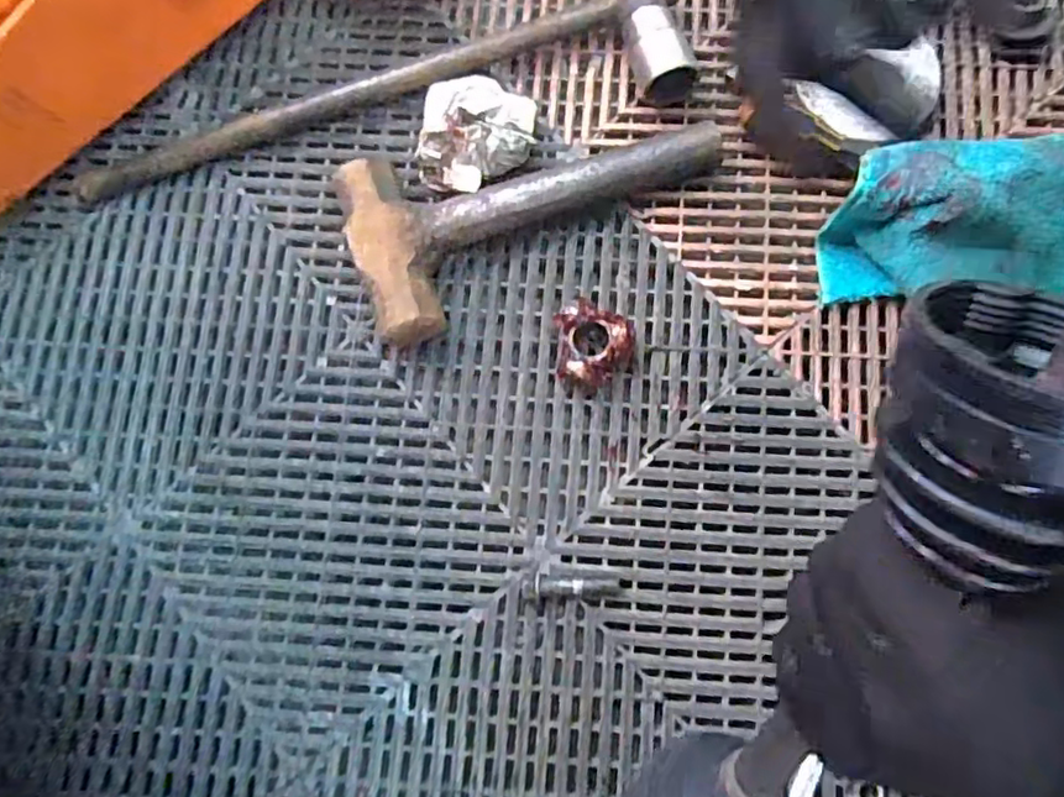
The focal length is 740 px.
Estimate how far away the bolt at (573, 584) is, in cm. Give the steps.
Edge pixels: (525, 586), (622, 588)
Actual size ≈ 6.2 cm
Size in the image = √((622 − 525)² + (588 − 586)²) = 97 px
Distance from the camera = focal length × actual size ÷ size in the image = 740 × 6.2 ÷ 97 = 47.3 cm
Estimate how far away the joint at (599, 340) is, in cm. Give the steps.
Edge pixels: (587, 299), (587, 396)
Actual size ≈ 6.6 cm
Size in the image = 396 − 299 = 97 px
Distance from the camera = focal length × actual size ÷ size in the image = 740 × 6.6 ÷ 97 = 50.4 cm
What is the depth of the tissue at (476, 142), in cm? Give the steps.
Edge pixels: (417, 140), (535, 140)
Actual size ≈ 8.2 cm
Size in the image = 535 − 417 = 118 px
Distance from the camera = focal length × actual size ÷ size in the image = 740 × 8.2 ÷ 118 = 51.4 cm
